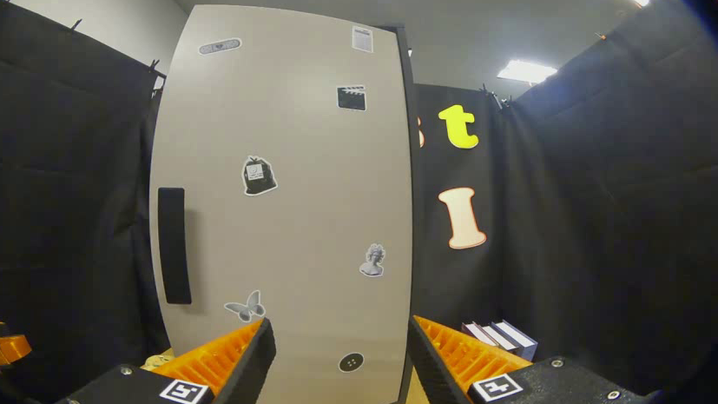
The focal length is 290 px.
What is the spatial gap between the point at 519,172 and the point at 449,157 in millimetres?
323

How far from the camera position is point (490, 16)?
177.4 cm

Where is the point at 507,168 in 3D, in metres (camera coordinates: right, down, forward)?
(0.657, -0.165, 1.094)

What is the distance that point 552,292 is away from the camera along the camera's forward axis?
749 mm

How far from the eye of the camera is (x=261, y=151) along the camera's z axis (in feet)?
0.99

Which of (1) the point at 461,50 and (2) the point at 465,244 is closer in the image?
(2) the point at 465,244

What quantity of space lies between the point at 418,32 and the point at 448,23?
0.33 meters

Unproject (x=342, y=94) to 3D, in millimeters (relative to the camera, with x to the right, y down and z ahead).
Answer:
(-20, -163, 345)

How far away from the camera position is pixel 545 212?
880mm

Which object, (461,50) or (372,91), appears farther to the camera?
(461,50)

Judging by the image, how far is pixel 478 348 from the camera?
0.10 metres

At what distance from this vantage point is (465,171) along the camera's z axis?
3.719 feet

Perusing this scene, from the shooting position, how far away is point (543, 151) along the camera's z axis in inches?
36.65

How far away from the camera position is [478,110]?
4.101 feet

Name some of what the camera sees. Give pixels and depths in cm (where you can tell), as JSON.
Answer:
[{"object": "cabinet door", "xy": [293, 227], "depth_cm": 31.4}, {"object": "dark handle", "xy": [174, 244]}]

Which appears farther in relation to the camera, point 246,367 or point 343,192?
point 343,192

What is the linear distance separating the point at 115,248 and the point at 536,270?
1.48m

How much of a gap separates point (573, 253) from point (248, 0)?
2951 millimetres
